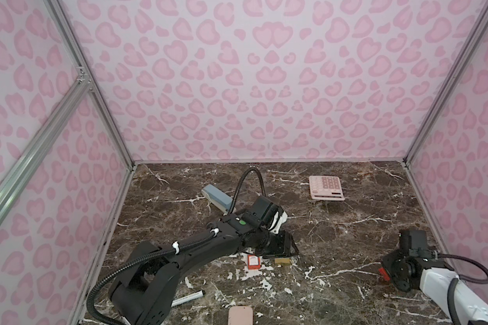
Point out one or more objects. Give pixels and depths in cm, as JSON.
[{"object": "pink pencil case", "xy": [239, 317], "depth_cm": 81.8}, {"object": "pink desk calculator", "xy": [322, 187], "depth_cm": 111.4}]
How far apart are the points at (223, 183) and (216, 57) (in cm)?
45.9
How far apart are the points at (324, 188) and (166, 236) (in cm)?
60.1
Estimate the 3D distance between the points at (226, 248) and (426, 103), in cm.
92.3
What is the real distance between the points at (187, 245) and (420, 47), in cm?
91.6
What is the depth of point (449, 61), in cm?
94.5
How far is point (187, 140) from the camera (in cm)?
118.4
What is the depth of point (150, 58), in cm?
93.5
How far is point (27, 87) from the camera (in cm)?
73.4
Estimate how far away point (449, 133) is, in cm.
103.1
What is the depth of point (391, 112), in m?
1.097
